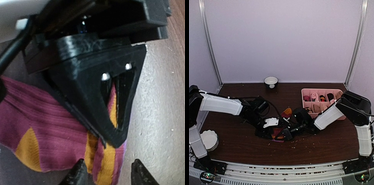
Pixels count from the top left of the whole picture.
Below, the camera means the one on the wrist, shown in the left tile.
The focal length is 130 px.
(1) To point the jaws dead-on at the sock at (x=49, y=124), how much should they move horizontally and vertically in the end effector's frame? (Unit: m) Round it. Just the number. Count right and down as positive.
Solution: (-0.06, -0.02)
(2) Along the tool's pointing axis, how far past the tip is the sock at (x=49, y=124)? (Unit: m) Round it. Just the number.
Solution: 0.03
